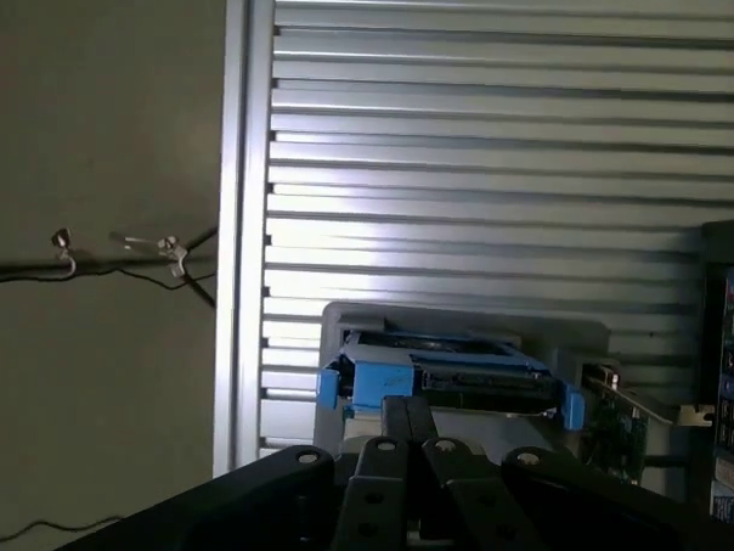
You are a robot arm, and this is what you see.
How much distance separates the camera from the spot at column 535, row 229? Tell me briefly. Roughly 36.5 cm.
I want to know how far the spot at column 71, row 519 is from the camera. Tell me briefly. Estimated at 127.1 cm.
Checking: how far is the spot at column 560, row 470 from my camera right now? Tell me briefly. Estimated at 9.9 cm.
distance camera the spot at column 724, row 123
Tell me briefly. 35.8 cm or so.
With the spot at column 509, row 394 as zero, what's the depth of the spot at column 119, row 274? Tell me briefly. Around 102.0 cm deeper.
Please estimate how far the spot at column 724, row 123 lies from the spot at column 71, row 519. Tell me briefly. Looks like 160.2 cm.
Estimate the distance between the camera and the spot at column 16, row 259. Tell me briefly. Approximately 126.4 cm.
